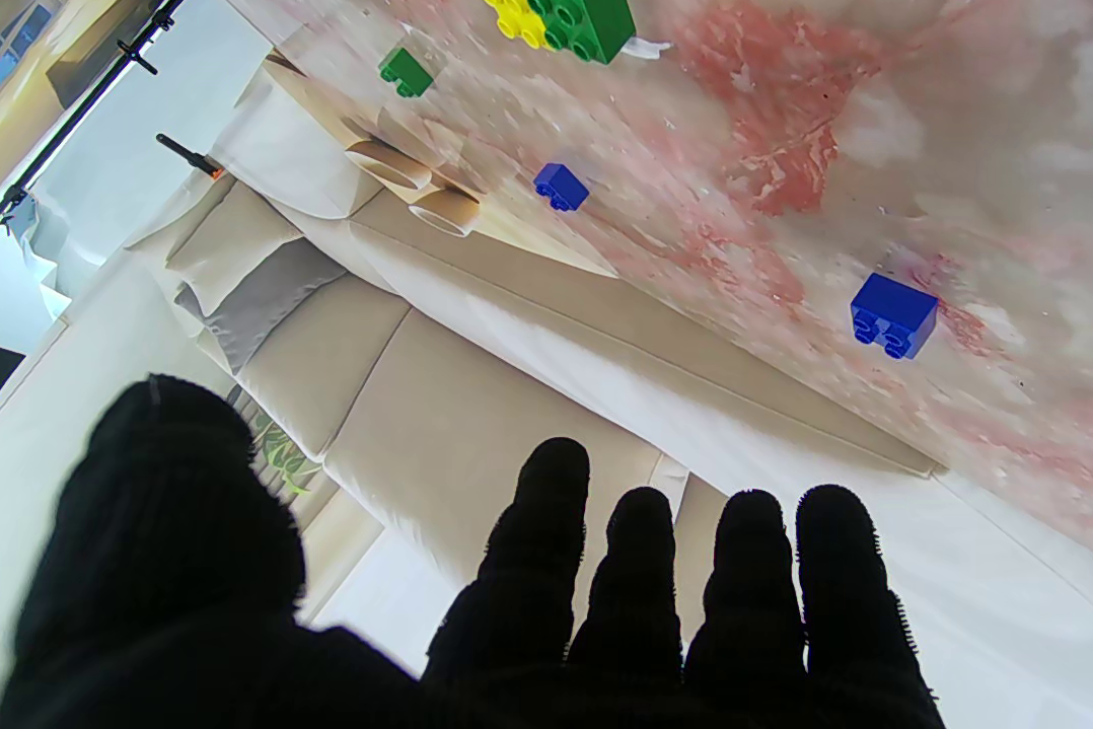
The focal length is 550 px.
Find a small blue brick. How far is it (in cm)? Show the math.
Position in the image: (894, 311)
Edge pixels: (855, 298), (929, 335)
Span in the image = √((929 − 855)² + (335 − 298)²) = 83 px
True span ≈ 3.6 cm
Distance from the camera = focal length × true span ÷ span in the image = 550 × 3.6 ÷ 83 = 23.9 cm
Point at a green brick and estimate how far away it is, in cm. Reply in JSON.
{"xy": [606, 32], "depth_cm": 20.7}
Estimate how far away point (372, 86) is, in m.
0.531
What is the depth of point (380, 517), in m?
0.619
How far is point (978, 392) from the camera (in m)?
0.290
